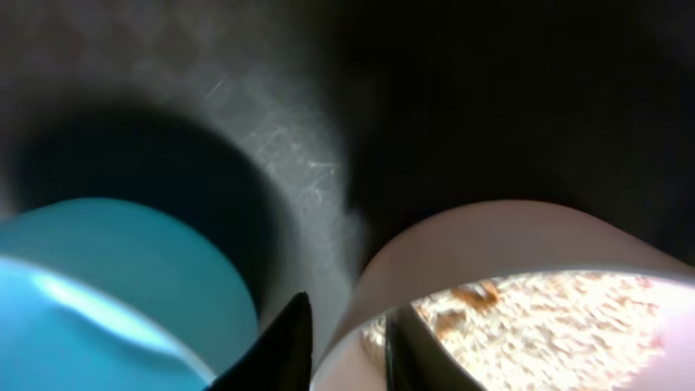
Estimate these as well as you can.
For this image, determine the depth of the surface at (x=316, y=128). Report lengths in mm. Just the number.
107
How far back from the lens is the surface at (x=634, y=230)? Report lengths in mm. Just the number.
110
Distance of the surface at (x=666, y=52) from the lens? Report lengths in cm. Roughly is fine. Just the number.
9
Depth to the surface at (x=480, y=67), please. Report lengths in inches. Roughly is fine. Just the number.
4
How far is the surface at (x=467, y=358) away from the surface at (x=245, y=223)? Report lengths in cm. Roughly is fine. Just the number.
9
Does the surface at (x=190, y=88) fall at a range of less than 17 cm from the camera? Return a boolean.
true
